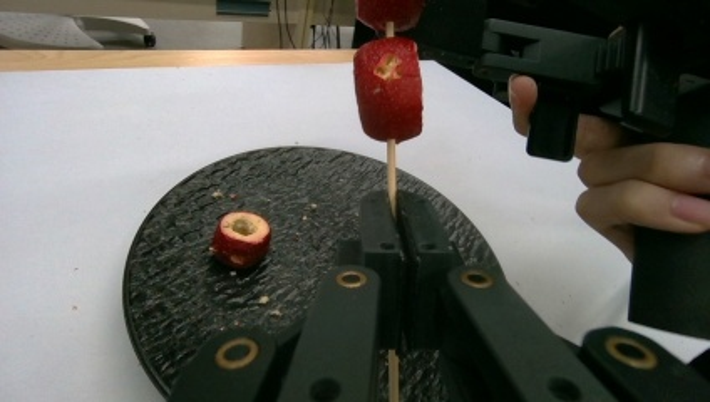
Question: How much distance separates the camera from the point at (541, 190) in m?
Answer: 0.360

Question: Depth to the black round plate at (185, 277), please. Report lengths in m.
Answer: 0.179

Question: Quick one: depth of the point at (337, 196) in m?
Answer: 0.259

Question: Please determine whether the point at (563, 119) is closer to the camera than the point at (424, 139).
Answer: Yes

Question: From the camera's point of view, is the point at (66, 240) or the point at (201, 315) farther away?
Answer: point at (66, 240)

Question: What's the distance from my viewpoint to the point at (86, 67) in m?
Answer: 0.335

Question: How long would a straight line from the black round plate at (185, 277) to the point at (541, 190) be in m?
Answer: 0.328

